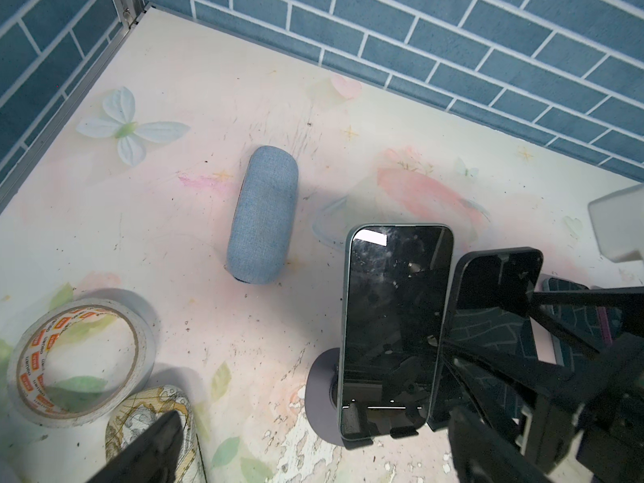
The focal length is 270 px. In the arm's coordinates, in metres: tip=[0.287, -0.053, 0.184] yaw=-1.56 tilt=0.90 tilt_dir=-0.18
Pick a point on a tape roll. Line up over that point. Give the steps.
Tape roll: at (35, 405)
Where the gripper would land: (265, 404)
Offset right in the image ≈ -0.173 m
Offset up in the image ≈ 0.004 m
Image right, in the arm's axes = (cos(yaw), sin(yaw)) = (cos(-1.56), sin(-1.56)) = (0.011, -1.000)
Image up, in the arm's axes = (-sin(yaw), cos(yaw)) = (1.000, 0.011)
Move = offset right · image right + offset up · image up = -0.173 · (0.011, -1.000) + 0.004 · (1.000, 0.011) = (0.002, 0.173) m
New position = tip + move = (0.287, -0.053) + (0.002, 0.173) = (0.289, 0.120) m
Distance to move = √(0.002² + 0.173²) = 0.173 m
Lined up before the move (within 0.02 m)? 0.173 ≥ 0.02, so no
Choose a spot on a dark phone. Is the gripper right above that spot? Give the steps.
Dark phone: at (400, 257)
Where the gripper would land: (265, 404)
Offset right in the image ≈ 0.065 m
Offset up in the image ≈ 0.079 m
Image right, in the arm's axes = (cos(yaw), sin(yaw)) = (cos(-1.56), sin(-1.56)) = (0.011, -1.000)
Image up, in the arm's axes = (-sin(yaw), cos(yaw)) = (1.000, 0.011)
Move = offset right · image right + offset up · image up = 0.065 · (0.011, -1.000) + 0.079 · (1.000, 0.011) = (0.080, -0.064) m
New position = tip + move = (0.287, -0.053) + (0.080, -0.064) = (0.367, -0.117) m
Distance to move = √(0.080² + (-0.064)²) = 0.102 m
Lined up (within 0.02 m)? 0.102 ≥ 0.02, so no
